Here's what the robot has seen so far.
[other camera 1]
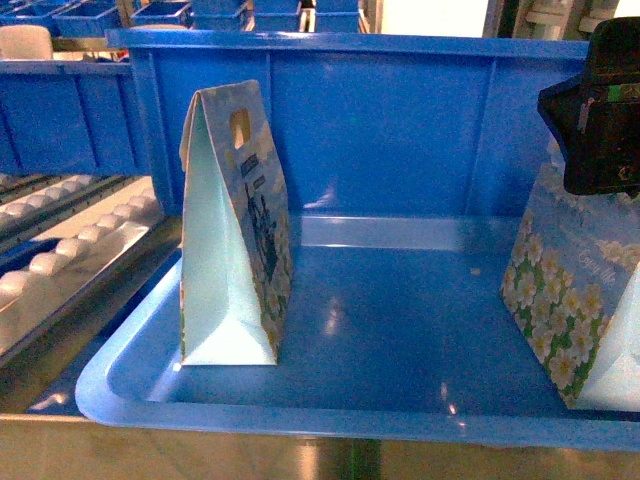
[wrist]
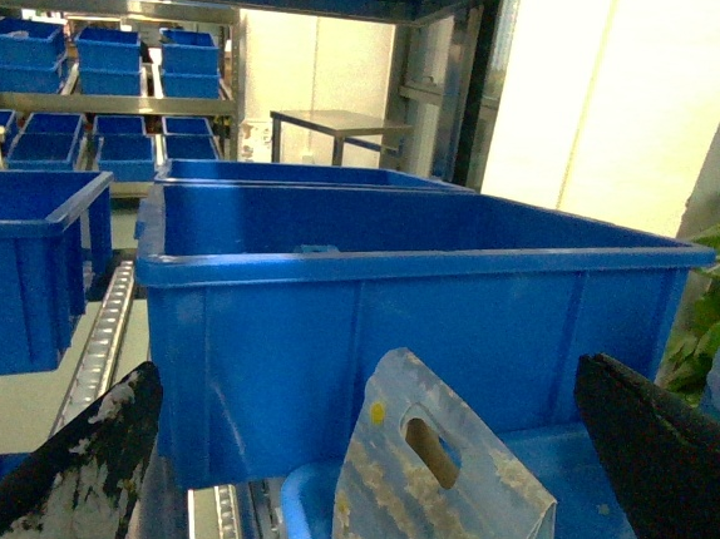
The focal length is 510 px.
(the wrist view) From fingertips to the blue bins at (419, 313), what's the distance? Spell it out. twenty-six centimetres
